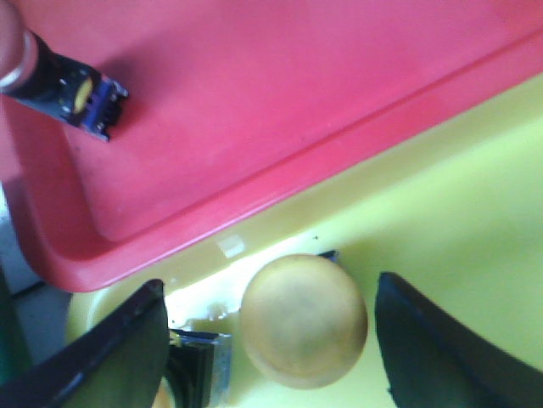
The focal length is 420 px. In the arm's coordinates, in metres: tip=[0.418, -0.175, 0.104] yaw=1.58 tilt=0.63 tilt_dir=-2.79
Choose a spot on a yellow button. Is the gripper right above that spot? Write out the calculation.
Yellow button: at (303, 320)
Spot straight below the gripper: (284, 308)
Offset right in the image ≈ 0.005 m
Offset up in the image ≈ -0.004 m
Image right, in the arm's axes = (cos(yaw), sin(yaw)) = (cos(1.58), sin(1.58)) = (-0.009, 1.000)
Image up, in the arm's axes = (-sin(yaw), cos(yaw)) = (-1.000, -0.009)
Move = offset right · image right + offset up · image up = 0.005 · (-0.009, 1.000) + (-0.004) · (-1.000, -0.009) = (0.004, 0.005) m
Goal = tip + move = (0.418, -0.175) + (0.004, 0.005) = (0.422, -0.170) m
Length of the move = √(0.004² + 0.005²) = 0.006 m
Lined up (within 0.02 m)? 0.006 < 0.02, so yes
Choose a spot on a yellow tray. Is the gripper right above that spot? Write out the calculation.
Yellow tray: at (458, 213)
Spot straight below the gripper: (284, 308)
Offset right in the image ≈ 0.062 m
Offset up in the image ≈ 0.036 m
Image right, in the arm's axes = (cos(yaw), sin(yaw)) = (cos(1.58), sin(1.58)) = (-0.009, 1.000)
Image up, in the arm's axes = (-sin(yaw), cos(yaw)) = (-1.000, -0.009)
Move = offset right · image right + offset up · image up = 0.062 · (-0.009, 1.000) + 0.036 · (-1.000, -0.009) = (-0.037, 0.062) m
Goal = tip + move = (0.418, -0.175) + (-0.037, 0.062) = (0.381, -0.113) m
Length of the move = √((-0.037)² + 0.062²) = 0.072 m
Lined up (within 0.02 m)? 0.072 ≥ 0.02, so no
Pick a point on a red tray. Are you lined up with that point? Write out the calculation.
Red tray: at (255, 111)
Spot straight below the gripper: (284, 308)
Offset right in the image ≈ -0.028 m
Offset up in the image ≈ 0.094 m
Image right, in the arm's axes = (cos(yaw), sin(yaw)) = (cos(1.58), sin(1.58)) = (-0.009, 1.000)
Image up, in the arm's axes = (-sin(yaw), cos(yaw)) = (-1.000, -0.009)
Move = offset right · image right + offset up · image up = -0.028 · (-0.009, 1.000) + 0.094 · (-1.000, -0.009) = (-0.094, -0.029) m
Goal = tip + move = (0.418, -0.175) + (-0.094, -0.029) = (0.324, -0.204) m
Length of the move = √((-0.094)² + (-0.029)²) = 0.098 m
Lined up (within 0.02 m)? 0.098 ≥ 0.02, so no
